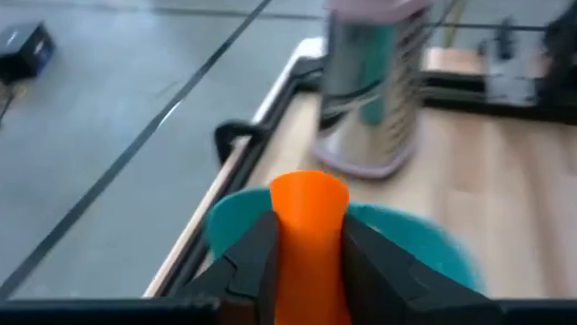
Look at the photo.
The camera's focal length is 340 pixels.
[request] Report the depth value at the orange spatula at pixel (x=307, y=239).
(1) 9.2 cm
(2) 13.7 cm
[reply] 1
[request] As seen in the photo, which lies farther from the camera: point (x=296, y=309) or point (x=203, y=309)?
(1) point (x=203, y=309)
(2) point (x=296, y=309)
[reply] 2
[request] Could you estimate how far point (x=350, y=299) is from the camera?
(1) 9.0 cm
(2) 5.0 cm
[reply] 1
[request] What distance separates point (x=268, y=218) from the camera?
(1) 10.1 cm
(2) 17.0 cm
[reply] 1
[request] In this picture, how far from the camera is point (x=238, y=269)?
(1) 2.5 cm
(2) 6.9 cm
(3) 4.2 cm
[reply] 2
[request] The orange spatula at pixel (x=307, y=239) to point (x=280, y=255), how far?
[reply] 1.1 cm
